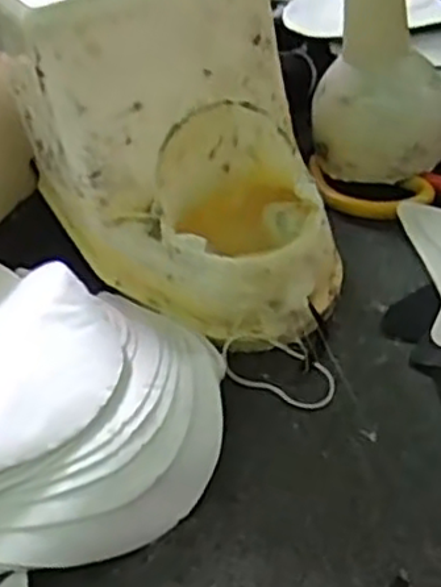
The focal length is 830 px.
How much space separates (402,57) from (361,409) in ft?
0.788

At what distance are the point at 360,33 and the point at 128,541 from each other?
33.6 centimetres

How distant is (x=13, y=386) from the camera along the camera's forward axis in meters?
0.402

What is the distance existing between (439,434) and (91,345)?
0.177 meters

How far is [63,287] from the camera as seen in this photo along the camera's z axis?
0.459 meters

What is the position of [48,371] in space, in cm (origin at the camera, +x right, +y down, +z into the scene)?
(-8.3, 3.8, 40.7)

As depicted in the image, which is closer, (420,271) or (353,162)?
(420,271)

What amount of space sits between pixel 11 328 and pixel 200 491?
135mm

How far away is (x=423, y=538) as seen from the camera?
0.356m

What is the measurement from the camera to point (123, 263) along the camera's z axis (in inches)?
19.02

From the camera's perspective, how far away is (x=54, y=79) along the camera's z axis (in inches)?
17.14

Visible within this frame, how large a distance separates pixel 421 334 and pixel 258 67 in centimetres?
17.5

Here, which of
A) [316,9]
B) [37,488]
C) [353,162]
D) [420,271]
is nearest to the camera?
[37,488]

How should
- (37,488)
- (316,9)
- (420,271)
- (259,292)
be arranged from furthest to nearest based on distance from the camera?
(316,9) → (420,271) → (259,292) → (37,488)

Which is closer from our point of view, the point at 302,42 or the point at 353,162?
the point at 353,162

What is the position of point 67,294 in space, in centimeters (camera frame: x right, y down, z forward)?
(-8.1, 0.1, 45.4)

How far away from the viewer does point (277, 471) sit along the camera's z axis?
1.289ft

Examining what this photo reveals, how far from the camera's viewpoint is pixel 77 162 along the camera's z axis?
465 millimetres

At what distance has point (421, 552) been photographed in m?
0.352

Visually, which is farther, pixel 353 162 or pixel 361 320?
pixel 353 162

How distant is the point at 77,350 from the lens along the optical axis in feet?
1.367

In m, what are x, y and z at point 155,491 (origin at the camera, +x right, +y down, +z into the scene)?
(-0.029, 0.090, 0.376)

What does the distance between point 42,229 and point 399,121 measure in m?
0.268
